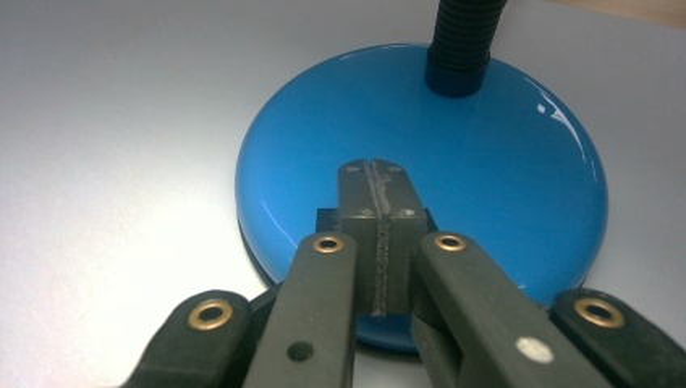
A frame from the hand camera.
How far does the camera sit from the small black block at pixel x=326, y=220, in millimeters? 96 millimeters
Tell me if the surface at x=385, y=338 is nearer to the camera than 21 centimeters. yes
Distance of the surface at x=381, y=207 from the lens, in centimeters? 8.3 centimeters
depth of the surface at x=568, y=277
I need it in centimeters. 10.7 centimeters
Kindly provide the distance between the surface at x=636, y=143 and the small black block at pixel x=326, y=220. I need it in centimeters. 15.6 centimeters
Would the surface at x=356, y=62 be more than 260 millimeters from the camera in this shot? no
